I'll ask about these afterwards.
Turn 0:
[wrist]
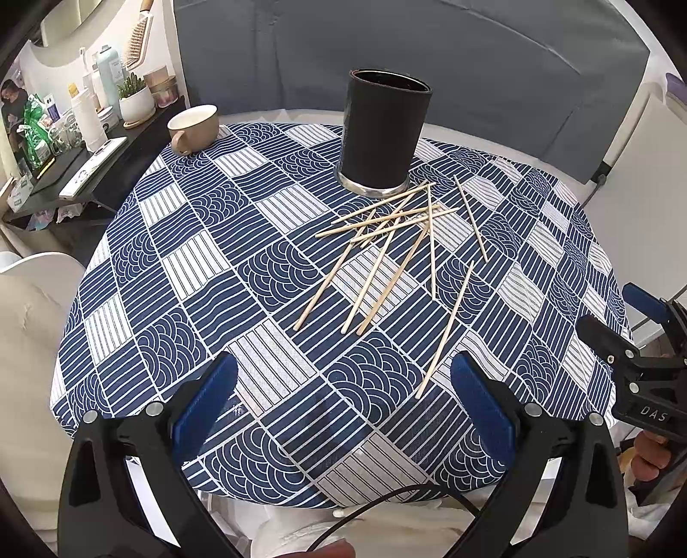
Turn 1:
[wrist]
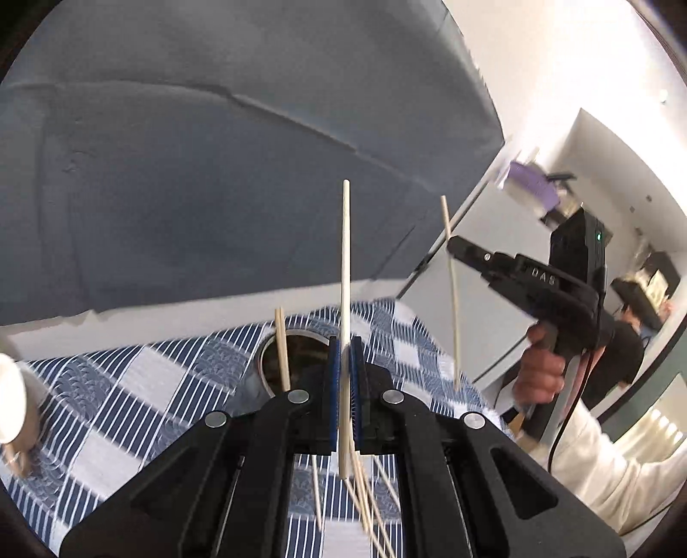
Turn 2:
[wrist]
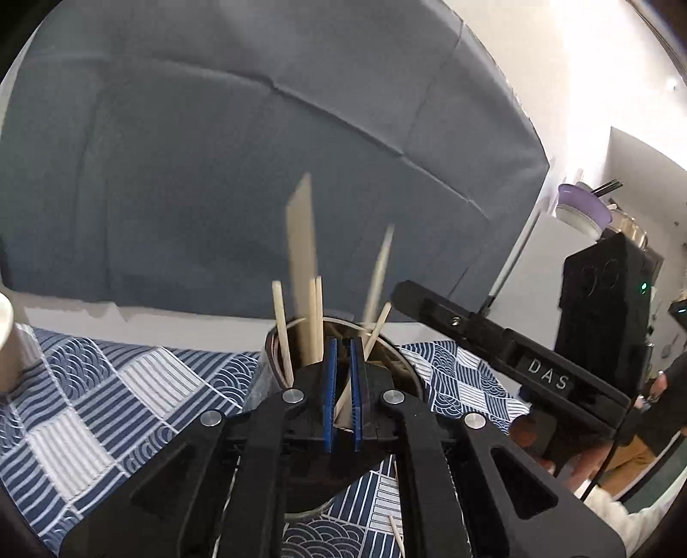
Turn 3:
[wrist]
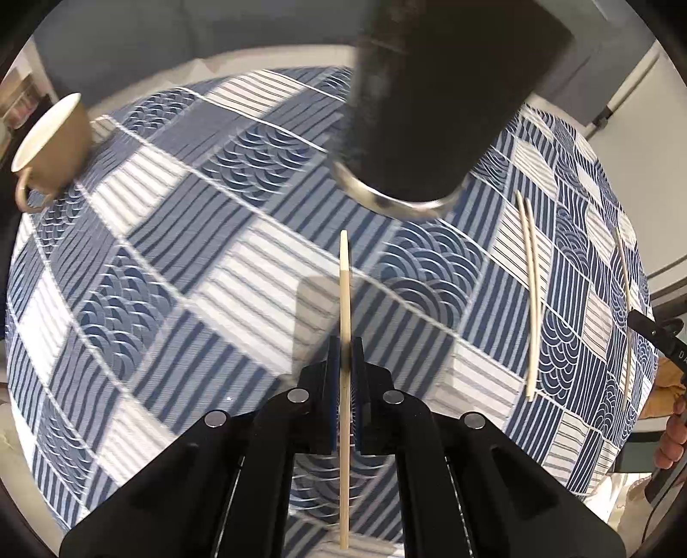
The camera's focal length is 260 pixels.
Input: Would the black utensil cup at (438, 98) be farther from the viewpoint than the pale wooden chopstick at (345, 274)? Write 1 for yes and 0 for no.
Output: 0
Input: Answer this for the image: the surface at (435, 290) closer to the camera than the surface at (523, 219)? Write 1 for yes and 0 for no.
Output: 1
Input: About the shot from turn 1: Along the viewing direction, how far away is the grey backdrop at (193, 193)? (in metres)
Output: 0.259 m
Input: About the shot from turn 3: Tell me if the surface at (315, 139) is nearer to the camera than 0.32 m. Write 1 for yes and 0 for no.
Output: 1
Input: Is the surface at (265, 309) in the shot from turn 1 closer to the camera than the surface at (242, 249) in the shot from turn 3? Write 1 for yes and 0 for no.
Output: 0
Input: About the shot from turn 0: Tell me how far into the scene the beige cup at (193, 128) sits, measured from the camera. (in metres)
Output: 0.347 m
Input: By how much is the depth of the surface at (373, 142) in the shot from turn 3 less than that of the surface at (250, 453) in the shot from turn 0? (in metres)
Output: 0.049 m
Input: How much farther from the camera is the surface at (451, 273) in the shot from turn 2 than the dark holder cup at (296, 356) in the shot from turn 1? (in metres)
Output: 0.334 m
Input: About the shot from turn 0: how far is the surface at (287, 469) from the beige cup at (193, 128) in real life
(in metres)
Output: 0.499 m
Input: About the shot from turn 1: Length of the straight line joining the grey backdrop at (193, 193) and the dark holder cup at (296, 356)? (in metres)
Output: 0.217 m
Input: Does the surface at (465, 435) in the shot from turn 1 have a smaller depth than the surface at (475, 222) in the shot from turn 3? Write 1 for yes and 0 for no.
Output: 1
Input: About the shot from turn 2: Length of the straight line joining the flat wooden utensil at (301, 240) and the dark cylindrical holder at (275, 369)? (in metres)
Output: 0.250 m
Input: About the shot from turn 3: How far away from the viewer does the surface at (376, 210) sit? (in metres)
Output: 0.179 m
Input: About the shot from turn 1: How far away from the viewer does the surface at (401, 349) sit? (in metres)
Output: 0.616 m
